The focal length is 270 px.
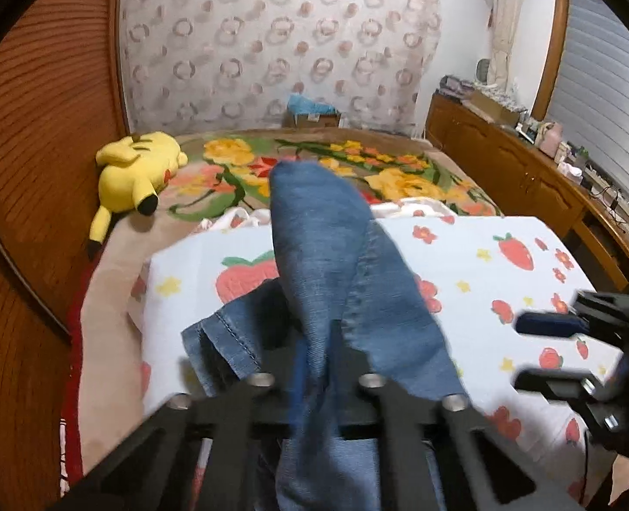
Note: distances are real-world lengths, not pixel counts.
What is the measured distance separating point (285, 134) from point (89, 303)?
1026 mm

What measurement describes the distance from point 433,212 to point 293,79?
140.6cm

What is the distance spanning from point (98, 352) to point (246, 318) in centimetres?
42.2

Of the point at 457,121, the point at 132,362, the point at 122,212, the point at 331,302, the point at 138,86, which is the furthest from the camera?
the point at 457,121

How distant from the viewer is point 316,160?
98.6cm

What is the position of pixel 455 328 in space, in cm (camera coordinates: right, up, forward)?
(13.5, -6.9, 22.7)

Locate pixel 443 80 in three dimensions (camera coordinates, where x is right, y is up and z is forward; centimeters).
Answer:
(102.4, 141.3, 164.2)

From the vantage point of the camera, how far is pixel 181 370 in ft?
0.559

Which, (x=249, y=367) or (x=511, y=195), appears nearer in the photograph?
(x=249, y=367)

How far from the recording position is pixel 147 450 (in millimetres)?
47

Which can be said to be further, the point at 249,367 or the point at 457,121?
the point at 457,121

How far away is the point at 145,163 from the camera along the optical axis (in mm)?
614

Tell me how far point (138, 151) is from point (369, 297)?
0.827m

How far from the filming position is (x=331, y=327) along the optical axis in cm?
11.1

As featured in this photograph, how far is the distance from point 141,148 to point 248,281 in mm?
736

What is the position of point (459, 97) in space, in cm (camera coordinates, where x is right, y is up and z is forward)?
(107.4, 118.4, 154.6)

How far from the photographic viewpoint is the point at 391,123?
185.5 cm

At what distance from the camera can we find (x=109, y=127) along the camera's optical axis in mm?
618

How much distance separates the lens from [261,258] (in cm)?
25.8

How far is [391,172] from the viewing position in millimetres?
998

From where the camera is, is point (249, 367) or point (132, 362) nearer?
point (249, 367)

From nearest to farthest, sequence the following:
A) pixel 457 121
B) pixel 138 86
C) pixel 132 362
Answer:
pixel 132 362 → pixel 138 86 → pixel 457 121

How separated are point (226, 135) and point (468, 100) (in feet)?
5.489
